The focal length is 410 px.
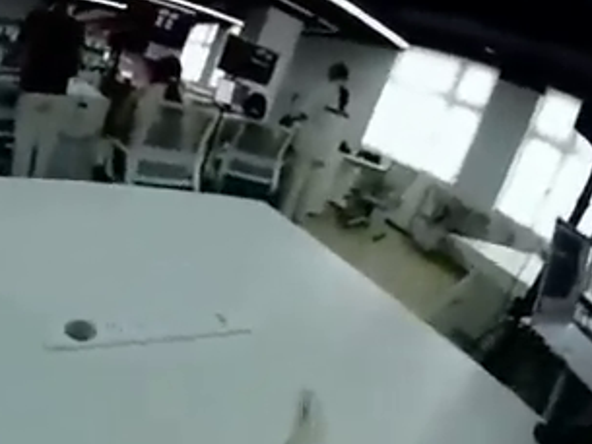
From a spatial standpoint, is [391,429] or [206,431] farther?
[391,429]

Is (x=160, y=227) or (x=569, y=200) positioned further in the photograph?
(x=569, y=200)

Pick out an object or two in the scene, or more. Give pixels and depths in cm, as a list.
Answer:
- grey round disc (80, 332): 44.2 cm

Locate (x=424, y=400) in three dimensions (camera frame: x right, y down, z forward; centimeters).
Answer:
(20.2, 26.9, 57.2)

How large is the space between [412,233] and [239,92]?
106.98 inches

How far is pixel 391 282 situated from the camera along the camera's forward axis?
3.488 meters

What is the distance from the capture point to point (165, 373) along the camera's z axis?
0.438m

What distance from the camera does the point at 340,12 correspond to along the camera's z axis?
5.621m

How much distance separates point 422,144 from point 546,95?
1.839 m

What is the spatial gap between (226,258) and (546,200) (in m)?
4.569

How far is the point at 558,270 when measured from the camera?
81.9cm

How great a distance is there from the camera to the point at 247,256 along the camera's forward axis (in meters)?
0.852

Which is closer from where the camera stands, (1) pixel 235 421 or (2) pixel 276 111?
(1) pixel 235 421

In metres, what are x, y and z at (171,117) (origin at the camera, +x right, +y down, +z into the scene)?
(-0.739, -0.656, 2.375)

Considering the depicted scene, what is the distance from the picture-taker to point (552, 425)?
22.53 inches

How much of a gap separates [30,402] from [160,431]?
0.454 ft

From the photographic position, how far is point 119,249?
68.0 cm

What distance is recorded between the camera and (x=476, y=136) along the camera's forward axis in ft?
15.896
